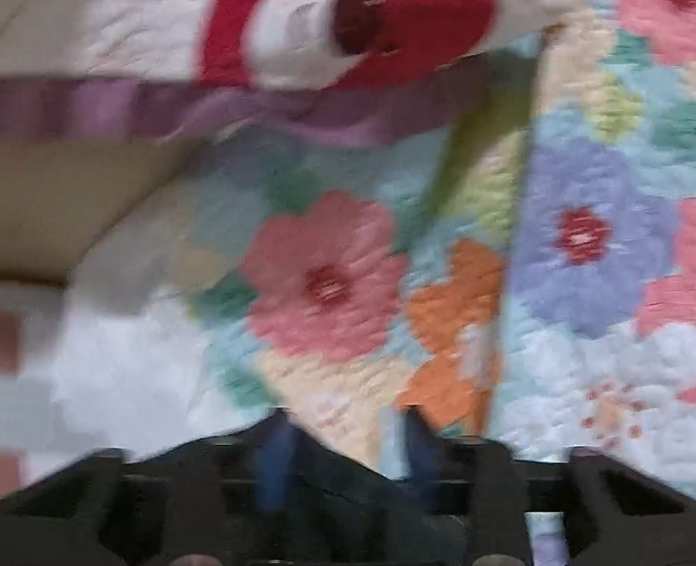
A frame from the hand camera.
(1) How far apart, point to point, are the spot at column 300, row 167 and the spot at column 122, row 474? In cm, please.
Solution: 31.2
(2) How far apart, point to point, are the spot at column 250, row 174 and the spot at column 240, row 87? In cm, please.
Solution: 7.7
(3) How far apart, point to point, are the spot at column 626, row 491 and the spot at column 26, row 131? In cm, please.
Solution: 35.2
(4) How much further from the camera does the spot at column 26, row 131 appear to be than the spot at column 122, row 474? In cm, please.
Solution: 19.5
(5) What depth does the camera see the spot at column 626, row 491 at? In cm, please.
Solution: 7.3
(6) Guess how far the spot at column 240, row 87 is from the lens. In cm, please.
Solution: 30.0
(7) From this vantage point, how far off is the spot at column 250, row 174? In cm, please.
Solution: 36.3
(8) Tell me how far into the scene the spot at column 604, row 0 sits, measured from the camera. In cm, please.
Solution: 35.4
